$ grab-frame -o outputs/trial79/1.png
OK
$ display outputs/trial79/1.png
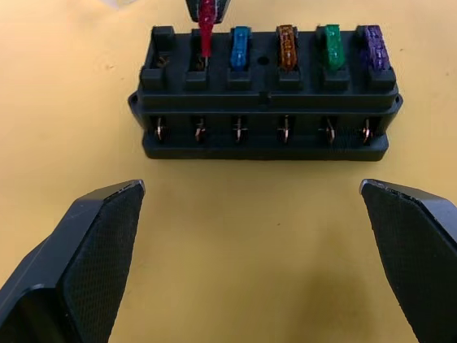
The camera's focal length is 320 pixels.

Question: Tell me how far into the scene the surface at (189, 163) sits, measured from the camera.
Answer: That's 12.9cm.

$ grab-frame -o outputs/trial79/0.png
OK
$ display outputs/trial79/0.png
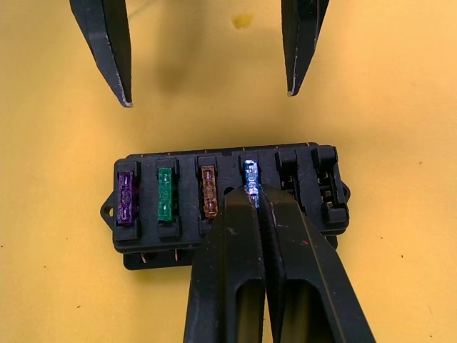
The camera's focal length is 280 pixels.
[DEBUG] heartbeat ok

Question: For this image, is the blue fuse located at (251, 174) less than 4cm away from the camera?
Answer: no

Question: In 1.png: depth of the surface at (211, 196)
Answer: The depth is 12.0cm.

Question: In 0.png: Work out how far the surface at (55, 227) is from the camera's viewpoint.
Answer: The camera is 12.4cm from the surface at (55, 227).

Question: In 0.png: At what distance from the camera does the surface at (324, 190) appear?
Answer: Roughly 10.9cm.

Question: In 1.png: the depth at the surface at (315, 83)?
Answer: 11.0cm or so.

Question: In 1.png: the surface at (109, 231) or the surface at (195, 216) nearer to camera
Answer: Looks like the surface at (109, 231).

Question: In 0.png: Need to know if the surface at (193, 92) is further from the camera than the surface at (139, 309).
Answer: yes

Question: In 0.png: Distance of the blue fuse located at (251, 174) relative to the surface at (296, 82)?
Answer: 4.5cm or so.

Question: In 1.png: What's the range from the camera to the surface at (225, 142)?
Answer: The depth is 12.3cm.

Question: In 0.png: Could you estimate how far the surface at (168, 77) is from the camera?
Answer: Depth: 15.0cm.

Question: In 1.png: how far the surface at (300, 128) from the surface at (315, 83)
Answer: I get 1.7cm.

